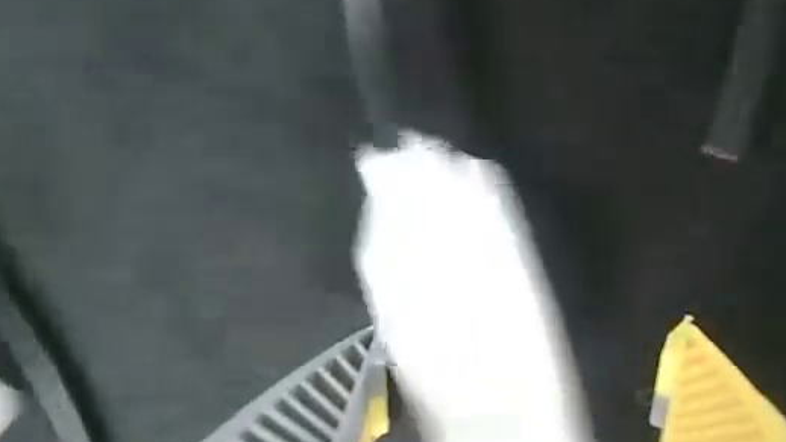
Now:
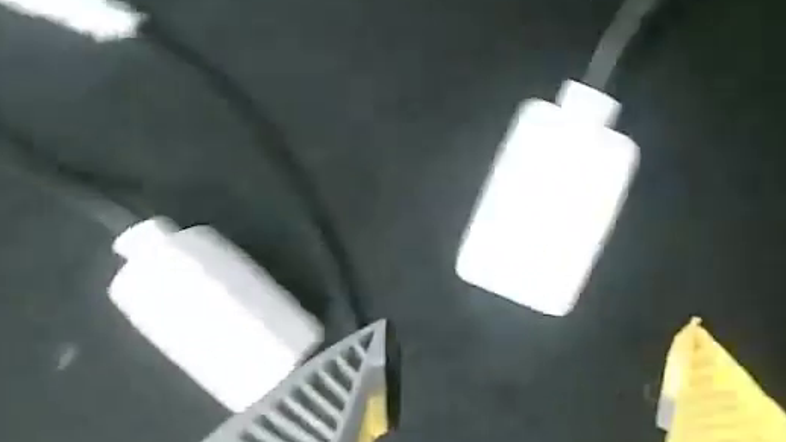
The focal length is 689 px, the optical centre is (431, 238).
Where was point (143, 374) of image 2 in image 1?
out of view
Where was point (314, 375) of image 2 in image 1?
on the gripper
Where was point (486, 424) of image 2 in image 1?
out of view
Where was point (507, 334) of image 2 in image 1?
hidden
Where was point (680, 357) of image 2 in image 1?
on the gripper
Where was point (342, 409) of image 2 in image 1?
on the gripper
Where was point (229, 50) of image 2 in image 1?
out of view
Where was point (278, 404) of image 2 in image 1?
on the gripper
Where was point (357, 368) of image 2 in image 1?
on the gripper
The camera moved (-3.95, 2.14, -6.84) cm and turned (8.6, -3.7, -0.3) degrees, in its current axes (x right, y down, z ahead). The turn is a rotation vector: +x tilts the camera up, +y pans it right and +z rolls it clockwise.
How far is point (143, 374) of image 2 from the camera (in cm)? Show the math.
In image 1: out of view, so can't triangulate
Depth ≈ 20.6 cm
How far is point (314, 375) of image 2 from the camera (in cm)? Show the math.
In image 1: it moves with the camera, so can't triangulate
Depth ≈ 11.0 cm
